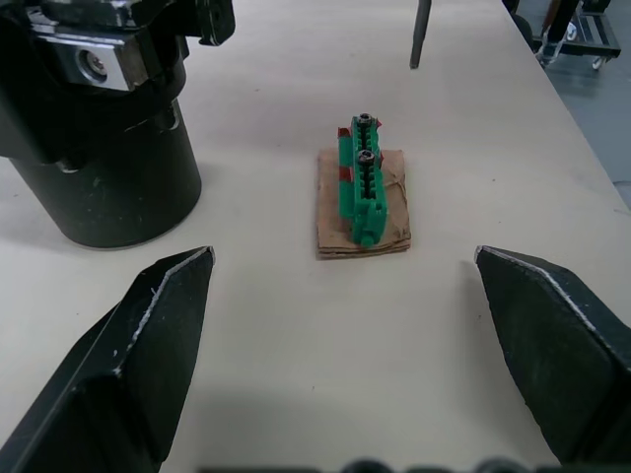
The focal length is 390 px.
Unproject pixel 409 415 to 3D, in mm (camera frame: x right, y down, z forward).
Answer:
(20, 39, 78)

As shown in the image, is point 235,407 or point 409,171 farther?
point 409,171

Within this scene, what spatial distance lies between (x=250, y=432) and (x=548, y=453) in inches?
2.24

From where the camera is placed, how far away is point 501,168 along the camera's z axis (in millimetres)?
132

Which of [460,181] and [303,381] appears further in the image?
[460,181]

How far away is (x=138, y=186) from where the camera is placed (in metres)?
0.104

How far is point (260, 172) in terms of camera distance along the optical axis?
0.135m

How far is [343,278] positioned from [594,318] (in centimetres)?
5.5

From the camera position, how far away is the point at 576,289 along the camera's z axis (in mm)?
70

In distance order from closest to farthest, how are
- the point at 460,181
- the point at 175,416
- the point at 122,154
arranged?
1. the point at 175,416
2. the point at 122,154
3. the point at 460,181

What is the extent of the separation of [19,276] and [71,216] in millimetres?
22

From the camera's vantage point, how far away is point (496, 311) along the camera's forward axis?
0.090 m

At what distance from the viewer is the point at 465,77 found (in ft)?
0.590

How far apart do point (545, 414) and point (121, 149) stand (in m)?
0.109

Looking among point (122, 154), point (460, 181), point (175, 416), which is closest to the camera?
point (175, 416)

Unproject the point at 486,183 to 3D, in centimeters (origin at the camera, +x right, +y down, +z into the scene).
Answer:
(5.7, -1.4, 12.7)

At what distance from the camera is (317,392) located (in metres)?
0.082

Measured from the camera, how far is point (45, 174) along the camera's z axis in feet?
0.308

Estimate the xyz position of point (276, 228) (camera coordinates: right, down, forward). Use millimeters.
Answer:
(-11, 0, 116)

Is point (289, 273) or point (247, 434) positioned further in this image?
point (289, 273)

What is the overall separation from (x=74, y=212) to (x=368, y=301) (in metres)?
0.081

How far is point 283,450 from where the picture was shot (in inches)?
2.91

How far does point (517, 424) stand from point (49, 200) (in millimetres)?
123
